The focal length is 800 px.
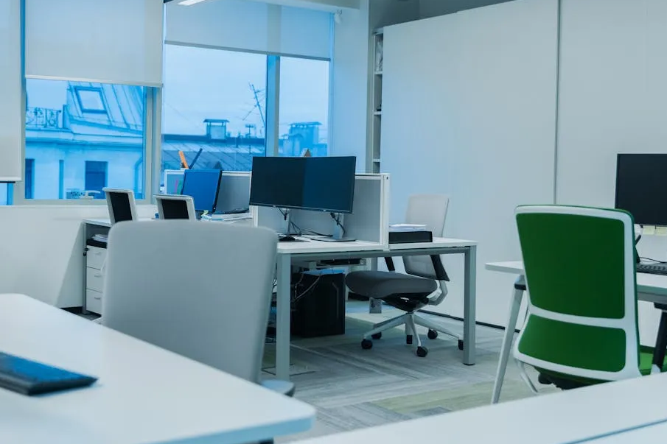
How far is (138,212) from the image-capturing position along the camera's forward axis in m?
6.90

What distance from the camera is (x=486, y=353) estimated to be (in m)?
5.60

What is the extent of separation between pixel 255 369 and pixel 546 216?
1489 millimetres

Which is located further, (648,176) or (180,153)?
(180,153)

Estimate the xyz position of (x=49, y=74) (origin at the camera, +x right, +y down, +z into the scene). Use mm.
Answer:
(-2409, -1254, 6652)

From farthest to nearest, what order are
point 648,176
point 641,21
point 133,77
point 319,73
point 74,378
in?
point 319,73 > point 133,77 > point 641,21 > point 648,176 > point 74,378

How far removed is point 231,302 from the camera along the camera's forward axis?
1936 mm

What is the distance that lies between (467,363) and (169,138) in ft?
12.2

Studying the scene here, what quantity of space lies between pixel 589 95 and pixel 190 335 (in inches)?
183

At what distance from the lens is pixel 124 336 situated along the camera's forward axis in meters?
1.72

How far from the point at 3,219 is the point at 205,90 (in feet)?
7.60

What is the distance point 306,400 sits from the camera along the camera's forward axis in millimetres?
4229

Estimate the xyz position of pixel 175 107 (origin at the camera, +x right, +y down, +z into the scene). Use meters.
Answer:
(-1.50, -1.09, 7.51)

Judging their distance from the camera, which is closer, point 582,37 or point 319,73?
point 582,37

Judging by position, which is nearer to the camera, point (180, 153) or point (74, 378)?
point (74, 378)

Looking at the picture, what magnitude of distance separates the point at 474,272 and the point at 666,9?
2.16 m

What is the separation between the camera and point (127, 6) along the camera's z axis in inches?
277

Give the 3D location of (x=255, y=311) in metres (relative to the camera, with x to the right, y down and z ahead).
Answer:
(-0.19, 0.21, 1.90)

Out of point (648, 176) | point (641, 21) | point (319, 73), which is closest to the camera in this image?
point (648, 176)

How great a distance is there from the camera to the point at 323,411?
402cm

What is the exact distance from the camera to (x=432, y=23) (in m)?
7.13

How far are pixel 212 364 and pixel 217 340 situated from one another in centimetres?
6

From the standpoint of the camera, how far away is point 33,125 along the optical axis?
678 cm
